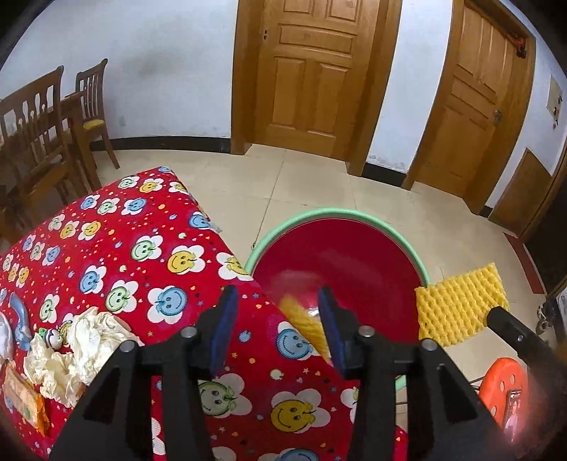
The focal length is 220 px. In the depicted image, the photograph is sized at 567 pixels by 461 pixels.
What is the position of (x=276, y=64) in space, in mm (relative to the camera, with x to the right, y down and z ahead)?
(-34, -1212, 1201)

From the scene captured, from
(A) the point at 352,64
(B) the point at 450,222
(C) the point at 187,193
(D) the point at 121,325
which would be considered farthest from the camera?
(B) the point at 450,222

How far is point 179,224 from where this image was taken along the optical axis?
22.3 centimetres

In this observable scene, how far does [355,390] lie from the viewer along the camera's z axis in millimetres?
125

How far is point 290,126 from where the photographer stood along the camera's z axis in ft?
5.055

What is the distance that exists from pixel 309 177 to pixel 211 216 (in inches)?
27.71

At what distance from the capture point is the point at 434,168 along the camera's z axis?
146.4cm

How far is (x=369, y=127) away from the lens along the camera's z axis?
1.225 metres

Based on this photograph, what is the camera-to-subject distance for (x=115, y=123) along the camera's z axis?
139.8 cm

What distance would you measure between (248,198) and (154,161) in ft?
3.021

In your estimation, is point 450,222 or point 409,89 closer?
point 409,89

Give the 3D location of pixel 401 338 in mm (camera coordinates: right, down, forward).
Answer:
(164, 142, 240)

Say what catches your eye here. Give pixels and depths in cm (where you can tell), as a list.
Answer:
- yellow foam net [461, 305]
- red cloth [117, 248]: 18.9 cm
- basin [340, 216]: 29.3 cm

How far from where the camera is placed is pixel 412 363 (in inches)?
2.37

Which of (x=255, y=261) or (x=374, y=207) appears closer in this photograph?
(x=255, y=261)

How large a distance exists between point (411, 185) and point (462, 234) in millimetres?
553

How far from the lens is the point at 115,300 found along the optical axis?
0.148 meters

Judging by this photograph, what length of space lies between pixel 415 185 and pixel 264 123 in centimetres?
133.7
